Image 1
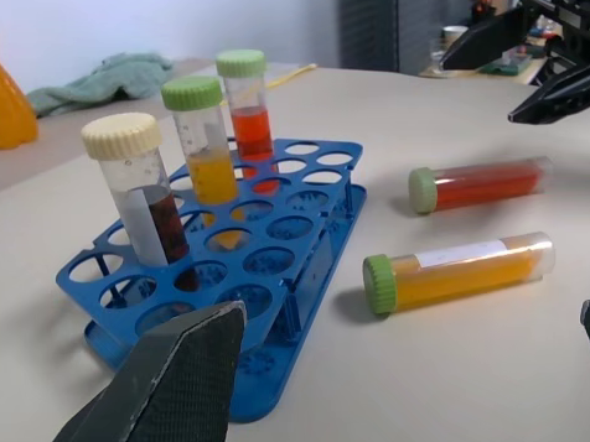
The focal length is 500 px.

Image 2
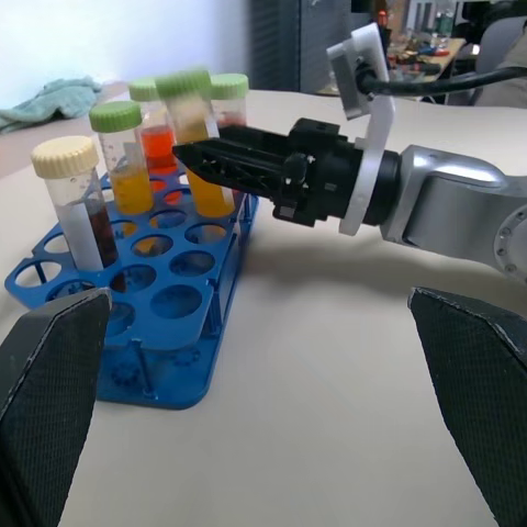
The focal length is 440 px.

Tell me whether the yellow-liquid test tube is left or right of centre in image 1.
right
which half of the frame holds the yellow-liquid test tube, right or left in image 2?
left
